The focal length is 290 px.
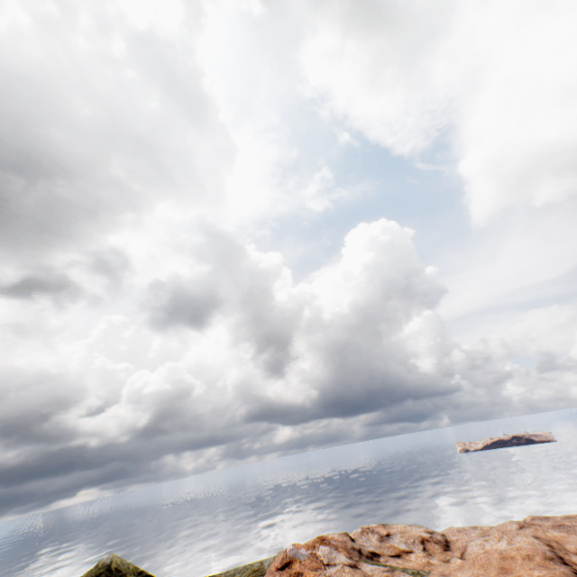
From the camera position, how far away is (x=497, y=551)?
2738cm

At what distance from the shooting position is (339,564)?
66.9ft

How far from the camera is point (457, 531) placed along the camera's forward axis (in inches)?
1572

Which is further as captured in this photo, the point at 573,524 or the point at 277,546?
the point at 277,546

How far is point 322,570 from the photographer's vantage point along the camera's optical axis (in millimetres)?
20031

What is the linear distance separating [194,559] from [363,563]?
74.5 metres

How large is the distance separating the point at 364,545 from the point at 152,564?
254ft

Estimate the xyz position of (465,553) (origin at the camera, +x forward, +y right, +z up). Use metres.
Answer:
(32.31, 19.84, -29.64)

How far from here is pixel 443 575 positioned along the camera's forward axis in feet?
85.4

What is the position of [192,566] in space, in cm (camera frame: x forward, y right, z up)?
(7012, -2334, -6760)

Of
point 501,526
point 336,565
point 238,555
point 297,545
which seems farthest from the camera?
point 238,555

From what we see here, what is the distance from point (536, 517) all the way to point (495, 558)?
22055 millimetres

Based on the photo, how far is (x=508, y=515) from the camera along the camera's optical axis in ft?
225

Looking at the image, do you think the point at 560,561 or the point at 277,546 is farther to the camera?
the point at 277,546

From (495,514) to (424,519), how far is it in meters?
16.6

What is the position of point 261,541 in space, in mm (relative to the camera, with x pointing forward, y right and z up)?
(78938, -7524, -69194)

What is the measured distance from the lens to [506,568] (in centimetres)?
2523

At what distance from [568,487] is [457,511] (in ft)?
110

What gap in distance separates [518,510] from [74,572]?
117635 millimetres

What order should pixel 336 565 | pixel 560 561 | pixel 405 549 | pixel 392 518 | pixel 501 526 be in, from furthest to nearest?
pixel 392 518 → pixel 501 526 → pixel 405 549 → pixel 560 561 → pixel 336 565

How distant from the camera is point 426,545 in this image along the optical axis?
108ft

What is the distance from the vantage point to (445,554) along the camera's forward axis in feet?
106

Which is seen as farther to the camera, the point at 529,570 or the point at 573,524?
the point at 573,524
